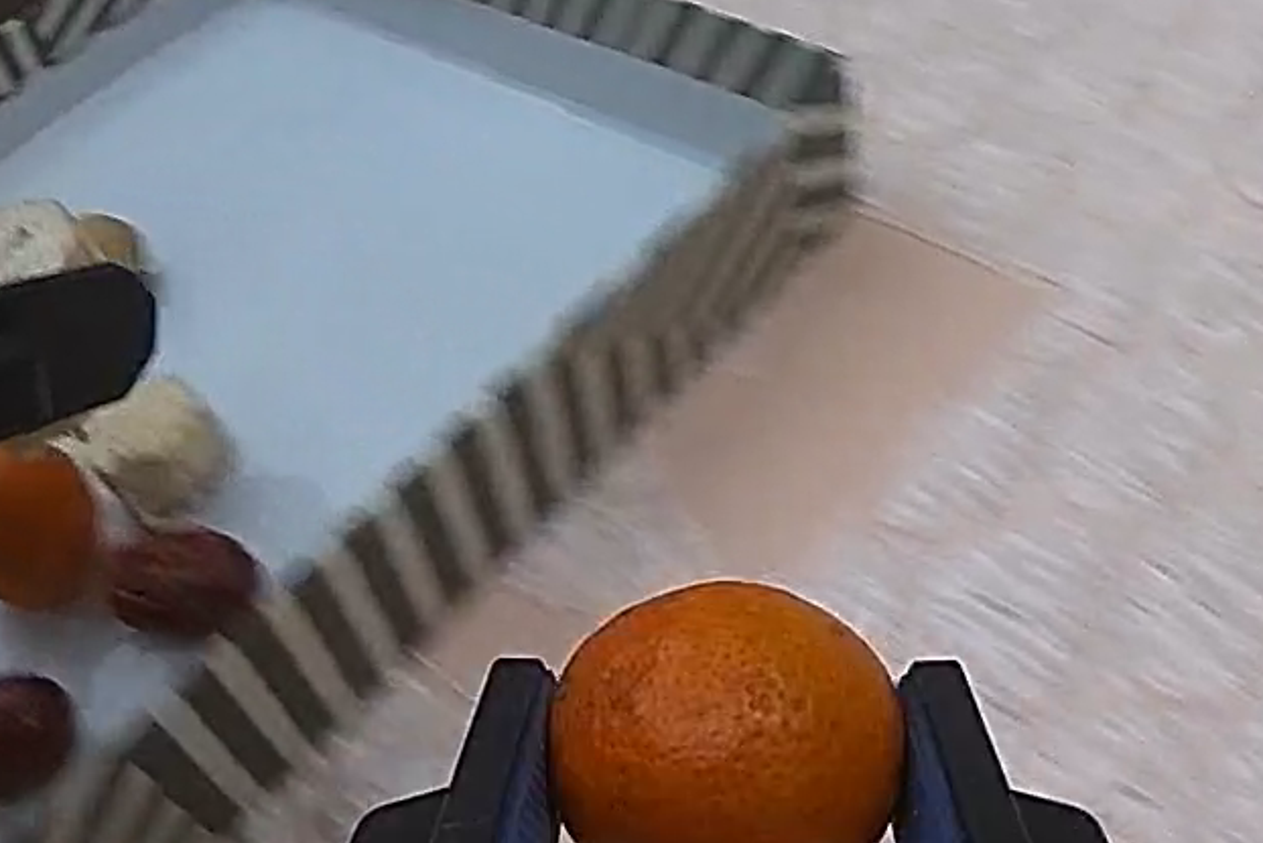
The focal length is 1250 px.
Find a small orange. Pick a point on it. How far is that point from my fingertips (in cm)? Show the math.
Where the fingertips would meet: pixel (709, 729), depth ~ 12.9 cm
Small orange: pixel (719, 734), depth ~ 10.3 cm
Forward = object depth - fingertip depth = 10.3 - 12.9 = -2.6 cm
Right of the fingertips ~ 0.1 cm
Down from the fingertips ~ -0.7 cm
Straight-line distance = sqrt(forward**2 + right**2 + down**2) = sqrt((-2.6)**2 + 0.1**2 + (-0.7)**2) = 2.7 cm
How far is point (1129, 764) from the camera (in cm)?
17.6
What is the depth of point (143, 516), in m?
0.219
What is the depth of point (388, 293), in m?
0.262
